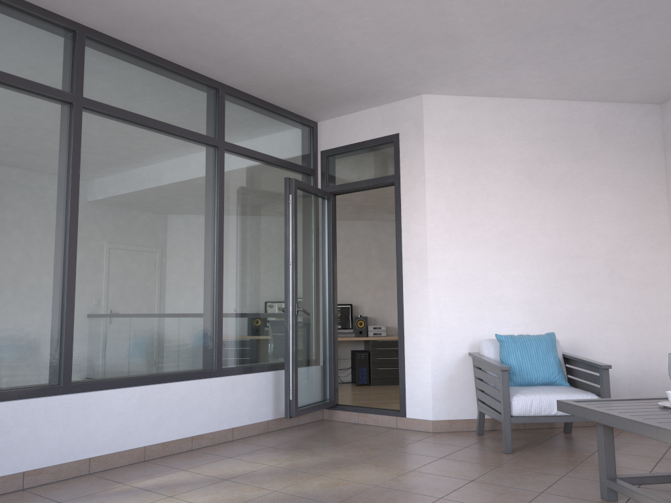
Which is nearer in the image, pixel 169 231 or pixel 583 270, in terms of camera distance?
pixel 169 231

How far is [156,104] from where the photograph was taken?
4312 millimetres

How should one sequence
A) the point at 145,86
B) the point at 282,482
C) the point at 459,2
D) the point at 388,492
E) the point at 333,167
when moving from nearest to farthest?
the point at 388,492
the point at 282,482
the point at 459,2
the point at 145,86
the point at 333,167

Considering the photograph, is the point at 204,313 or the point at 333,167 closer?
the point at 204,313

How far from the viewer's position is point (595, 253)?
517 centimetres

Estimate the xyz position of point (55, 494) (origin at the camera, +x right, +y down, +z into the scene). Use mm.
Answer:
(-1537, 1336, 3188)

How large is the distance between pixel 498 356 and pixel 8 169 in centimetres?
371

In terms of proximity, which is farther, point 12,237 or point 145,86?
point 145,86

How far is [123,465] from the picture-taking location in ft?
12.5

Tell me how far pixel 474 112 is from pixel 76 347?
373cm

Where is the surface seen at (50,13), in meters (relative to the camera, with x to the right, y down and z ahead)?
(-1.80, -1.51, 3.68)

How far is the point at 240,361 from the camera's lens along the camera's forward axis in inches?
188

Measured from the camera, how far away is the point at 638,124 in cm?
538

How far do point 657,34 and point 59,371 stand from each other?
4587mm

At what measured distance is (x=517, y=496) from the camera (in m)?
3.07

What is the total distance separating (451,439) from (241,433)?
166 centimetres

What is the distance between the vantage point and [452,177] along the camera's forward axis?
5.07 m

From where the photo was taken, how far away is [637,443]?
169 inches

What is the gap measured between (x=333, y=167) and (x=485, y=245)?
5.46 ft

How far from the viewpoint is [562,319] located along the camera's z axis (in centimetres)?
506

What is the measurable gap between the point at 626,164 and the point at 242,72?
139 inches

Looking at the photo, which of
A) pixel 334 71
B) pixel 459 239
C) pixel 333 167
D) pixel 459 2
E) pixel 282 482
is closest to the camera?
pixel 282 482

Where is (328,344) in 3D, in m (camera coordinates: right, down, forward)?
(-0.06, 0.87, 5.44)
